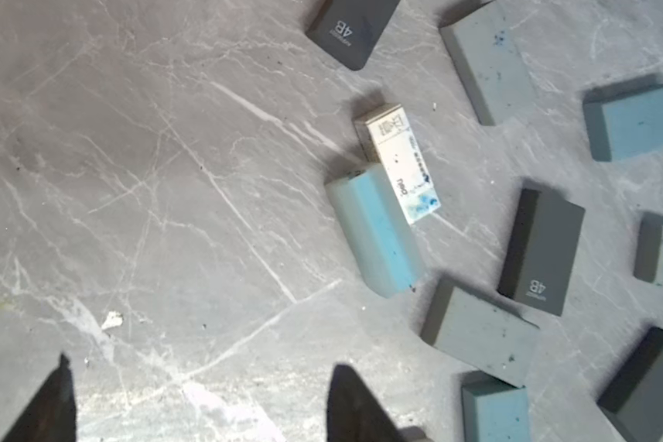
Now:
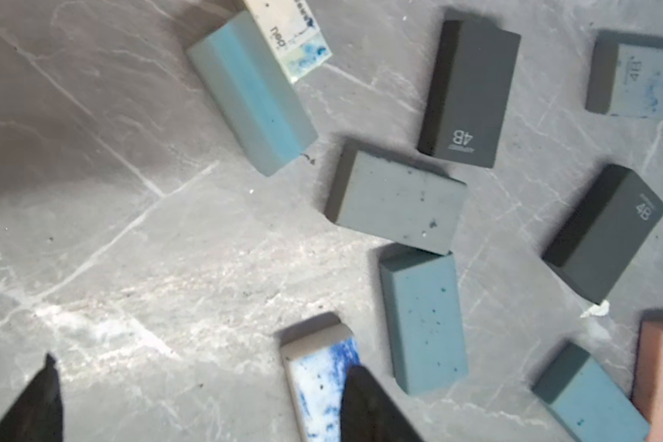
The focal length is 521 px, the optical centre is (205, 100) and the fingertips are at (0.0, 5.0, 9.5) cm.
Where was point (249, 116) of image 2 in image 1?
[376, 247]
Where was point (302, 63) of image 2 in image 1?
[418, 210]
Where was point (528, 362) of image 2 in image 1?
out of view
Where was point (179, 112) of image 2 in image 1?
[315, 234]
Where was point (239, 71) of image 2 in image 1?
[371, 210]
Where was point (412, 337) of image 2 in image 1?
out of view
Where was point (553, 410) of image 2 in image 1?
out of view
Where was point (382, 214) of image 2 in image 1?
[471, 344]
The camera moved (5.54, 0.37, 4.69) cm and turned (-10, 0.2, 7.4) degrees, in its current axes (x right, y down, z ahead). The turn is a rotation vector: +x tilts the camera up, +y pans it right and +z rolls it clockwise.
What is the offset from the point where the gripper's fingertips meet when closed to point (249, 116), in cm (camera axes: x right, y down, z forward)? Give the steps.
Same point in image 1: (376, 247)
Lens distortion: small
Without the rotation = (376, 247) rotated by (10, -0.2, -7.4) degrees = (380, 131)
Disparity in x = 380 - 249 = 131 px
Pixels from centre = 380 - 205 = 175 px
Depth = (focal length * move right - pixels from centre * move ahead) / disparity = (521 * 5.54 - 175 * 4.69) / 131 = (2886.34 - 820.75) / 131 = 2065.59 / 131 = 15.8 cm
Right of the camera = (x - centre x) * depth / focal length = (249 - 205) * 15.8 / 521 = 1.3 cm
Down from the camera = (y - centre y) * depth / focal length = (116 - 100) * 15.8 / 521 = 0.5 cm
From the fingertips = (right, down, depth) - fingertips = (1.3, 0.5, 15.8) - (0.0, 5.0, 9.5) = (1.3, -4.5, 6.3) cm
Between the fingers? no
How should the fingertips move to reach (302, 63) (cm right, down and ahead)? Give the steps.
Same point in image 1: (418, 210)
Lens distortion: small
Without the rotation = (418, 210) rotated by (10, -0.2, -7.4) degrees = (419, 90)
Disparity in x = 419 - 302 = 117 px
Pixels from centre = 419 - 205 = 214 px
Depth = (focal length * move right - pixels from centre * move ahead) / disparity = (521 * 5.54 - 214 * 4.69) / 117 = (2886.34 - 1003.66) / 117 = 1882.68 / 117 = 16.1 cm
Right of the camera = (x - centre x) * depth / focal length = (302 - 205) * 16.1 / 521 = 3.0 cm
Down from the camera = (y - centre y) * depth / focal length = (63 - 100) * 16.1 / 521 = -1.1 cm
From the fingertips = (right, down, depth) - fingertips = (3.0, -1.1, 16.1) - (0.0, 5.0, 9.5) = (3.0, -6.1, 6.6) cm
Between the fingers? no
